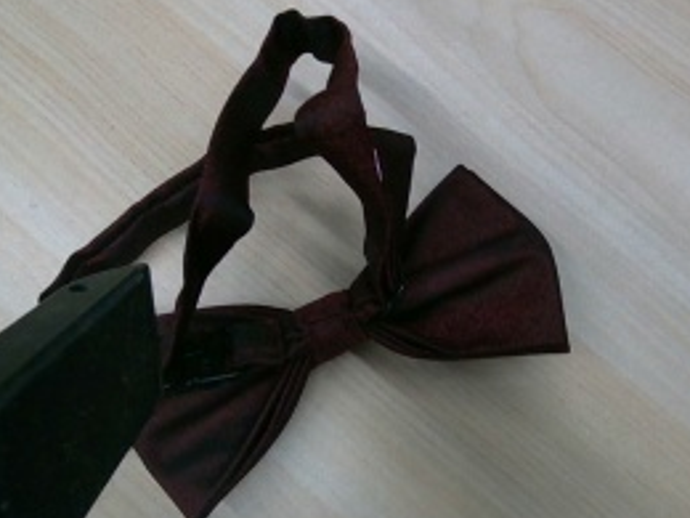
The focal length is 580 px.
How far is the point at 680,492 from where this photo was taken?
0.153 m

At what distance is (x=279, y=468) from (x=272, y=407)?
25mm

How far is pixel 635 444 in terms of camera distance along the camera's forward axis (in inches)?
6.12

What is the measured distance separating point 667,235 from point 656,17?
0.226 feet

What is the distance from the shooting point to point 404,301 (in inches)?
5.87

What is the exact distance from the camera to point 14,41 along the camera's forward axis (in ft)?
0.630

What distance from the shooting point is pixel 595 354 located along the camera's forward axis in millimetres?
160

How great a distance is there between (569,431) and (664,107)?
0.101 metres

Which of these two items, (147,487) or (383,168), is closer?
(383,168)

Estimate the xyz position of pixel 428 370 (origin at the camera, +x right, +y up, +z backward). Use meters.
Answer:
(0.024, -0.032, -0.164)

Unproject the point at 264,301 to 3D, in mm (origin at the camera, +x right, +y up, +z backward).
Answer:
(-23, -12, -172)

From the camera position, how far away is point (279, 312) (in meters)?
0.159

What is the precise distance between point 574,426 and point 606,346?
0.95 inches

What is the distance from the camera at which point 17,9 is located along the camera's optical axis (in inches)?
7.63

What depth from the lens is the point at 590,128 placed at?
0.554ft

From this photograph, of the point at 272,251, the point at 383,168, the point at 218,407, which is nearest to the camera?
the point at 383,168

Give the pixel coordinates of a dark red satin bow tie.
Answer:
(354,317)

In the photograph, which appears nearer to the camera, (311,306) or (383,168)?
(383,168)
